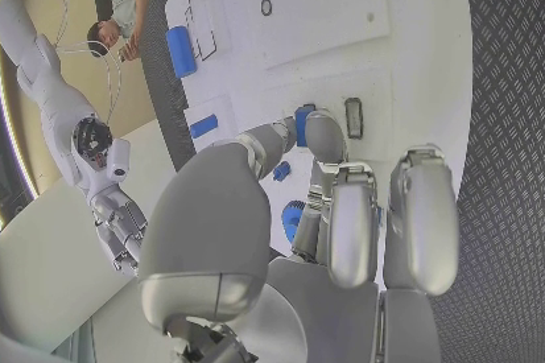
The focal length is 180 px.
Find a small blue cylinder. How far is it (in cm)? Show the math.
Pixel: (178, 41)
Edges: (175, 28), (186, 74)
Size in the image = √((186 − 175)² + (74 − 28)²) = 47 px
Physical size ≈ 5.8 cm
Distance = focal length × physical size / size in the image = 180 × 5.8 / 47 = 22.2 cm
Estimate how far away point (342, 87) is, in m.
0.116
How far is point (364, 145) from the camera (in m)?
0.120
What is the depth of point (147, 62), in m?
0.429
